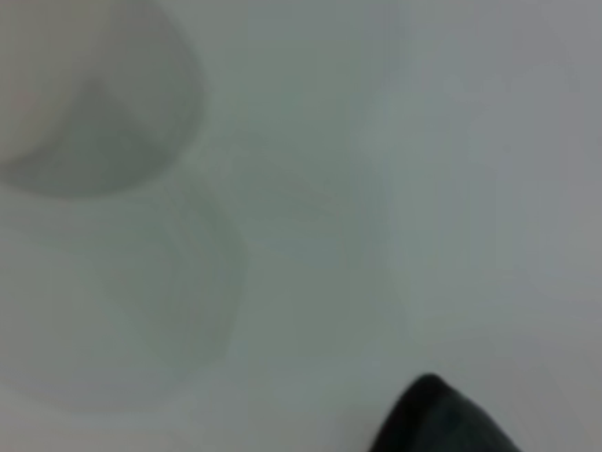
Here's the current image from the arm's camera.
> How much distance separates the camera from pixel (565, 32)?
A: 31 cm B: 22 cm
A
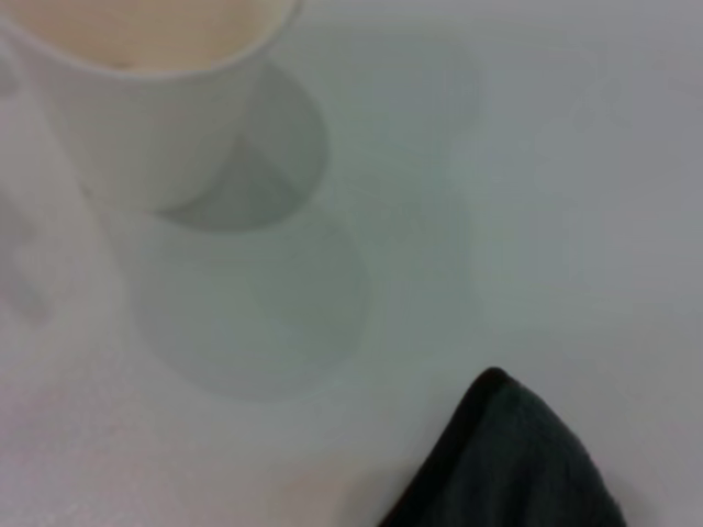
> How much distance separates the camera from pixel (645, 438)?
A: 3 cm B: 6 cm C: 24 cm D: 12 cm
C
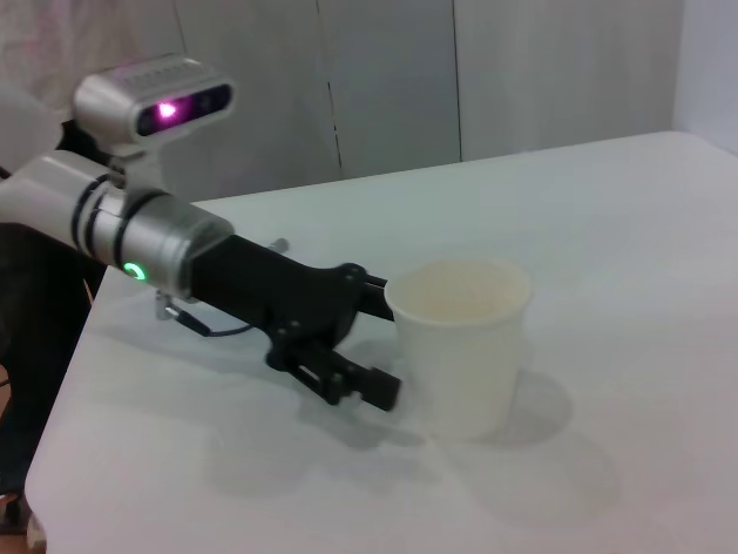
> How much distance separates the camera from pixel (554, 302)?
A: 51 cm B: 81 cm
A
